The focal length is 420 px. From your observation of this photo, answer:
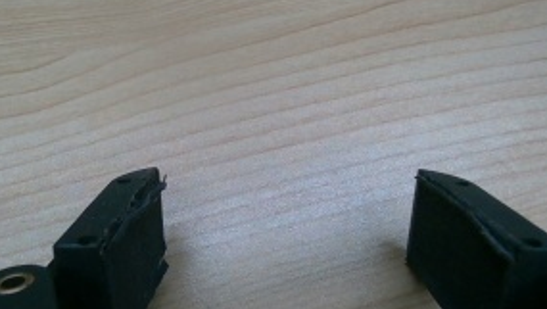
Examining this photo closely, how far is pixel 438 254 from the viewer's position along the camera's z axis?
0.271ft

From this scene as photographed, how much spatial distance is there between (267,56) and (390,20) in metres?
0.049

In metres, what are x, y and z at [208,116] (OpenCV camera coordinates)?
(-0.021, -0.012, 0.131)

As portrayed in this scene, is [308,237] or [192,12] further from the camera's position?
[192,12]

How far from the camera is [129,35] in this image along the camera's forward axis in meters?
0.148

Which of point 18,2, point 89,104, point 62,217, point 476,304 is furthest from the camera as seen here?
point 18,2

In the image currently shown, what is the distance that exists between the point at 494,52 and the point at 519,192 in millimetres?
56

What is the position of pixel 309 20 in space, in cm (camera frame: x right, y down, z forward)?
(1.3, -4.9, 15.7)

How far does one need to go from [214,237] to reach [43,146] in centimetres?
6.0

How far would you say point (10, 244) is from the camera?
0.105 metres

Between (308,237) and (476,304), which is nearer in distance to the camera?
(476,304)

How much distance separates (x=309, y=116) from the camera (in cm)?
13.3

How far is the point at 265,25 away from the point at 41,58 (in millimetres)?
80

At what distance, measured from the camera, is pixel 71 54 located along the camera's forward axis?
0.141m

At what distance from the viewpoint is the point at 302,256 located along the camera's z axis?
0.109 meters

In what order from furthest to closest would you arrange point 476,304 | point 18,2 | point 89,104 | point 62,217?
1. point 18,2
2. point 89,104
3. point 62,217
4. point 476,304

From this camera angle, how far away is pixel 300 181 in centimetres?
12.1

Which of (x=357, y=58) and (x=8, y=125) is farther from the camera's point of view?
(x=357, y=58)

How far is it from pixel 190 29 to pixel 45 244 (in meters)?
0.088

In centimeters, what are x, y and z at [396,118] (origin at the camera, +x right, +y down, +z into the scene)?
(3.8, -1.1, 13.5)

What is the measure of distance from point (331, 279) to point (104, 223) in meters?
0.062

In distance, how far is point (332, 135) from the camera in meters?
0.130

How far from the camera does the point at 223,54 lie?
0.476 ft
